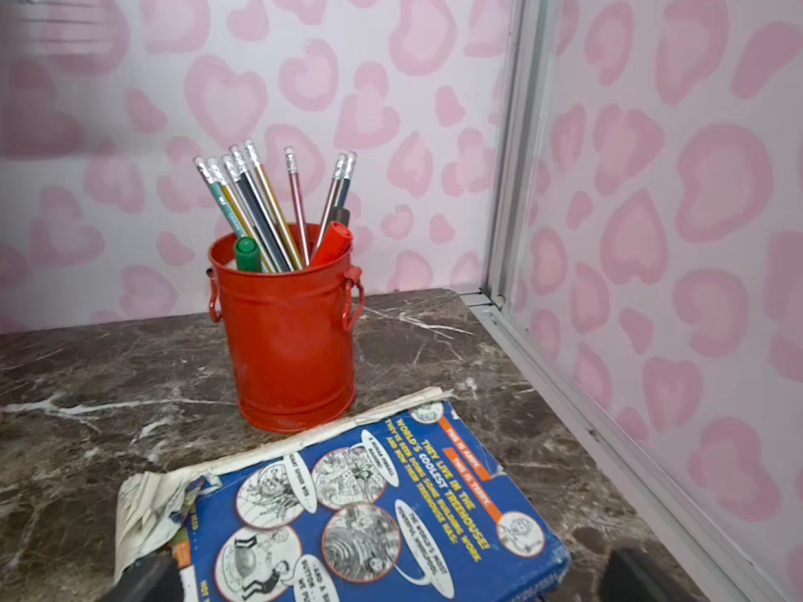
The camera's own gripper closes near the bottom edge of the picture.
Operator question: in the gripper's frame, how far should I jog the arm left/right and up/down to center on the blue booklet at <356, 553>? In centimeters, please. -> 1.8 centimeters left / 9.2 centimeters down
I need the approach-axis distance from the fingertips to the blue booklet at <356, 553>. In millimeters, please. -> 79 millimeters
